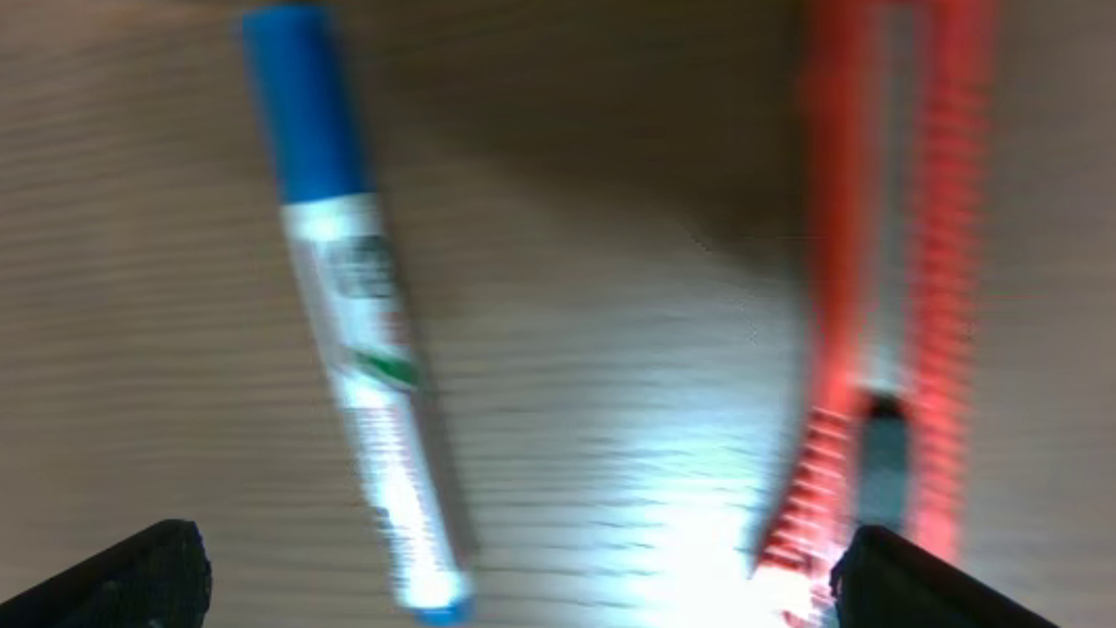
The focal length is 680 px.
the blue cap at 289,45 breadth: 0.017 meters
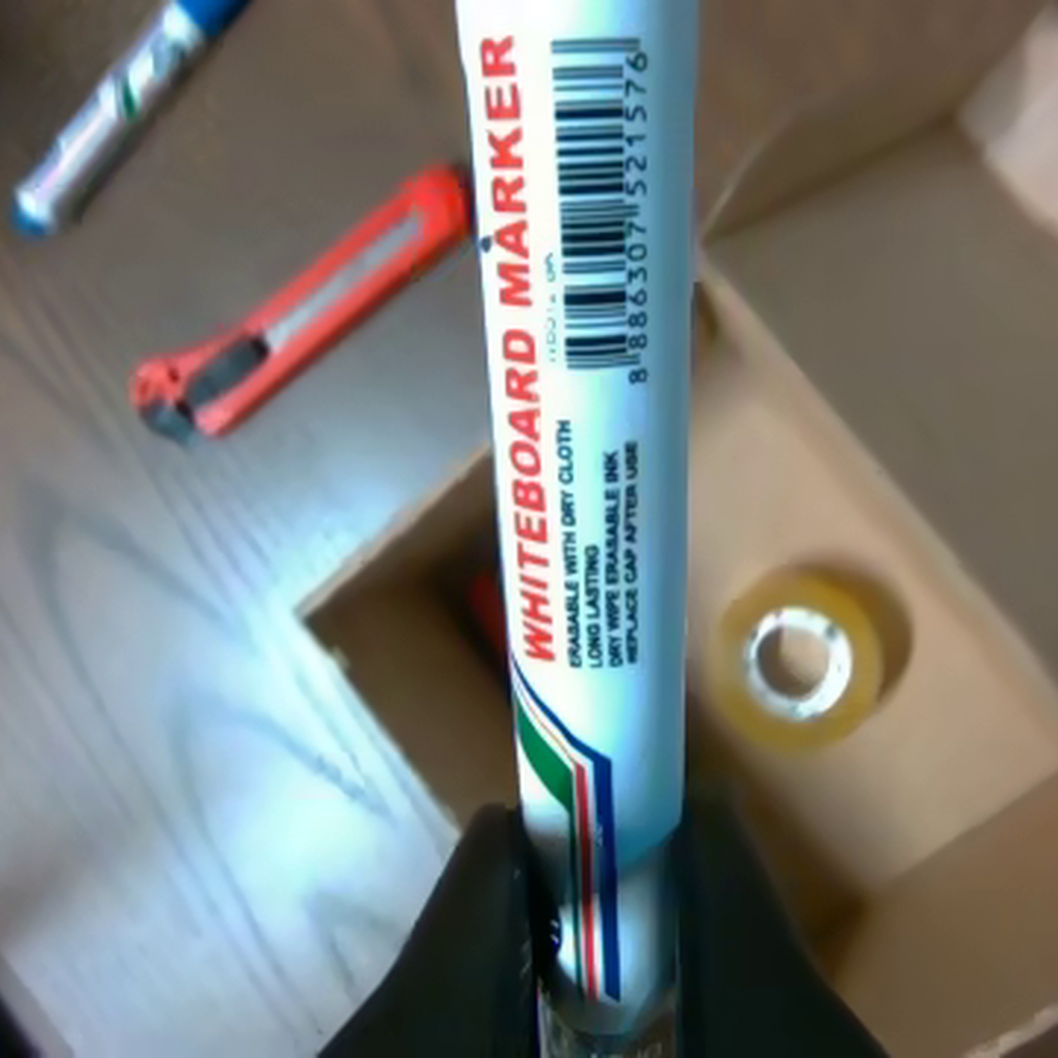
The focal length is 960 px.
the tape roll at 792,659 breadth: 0.058 meters
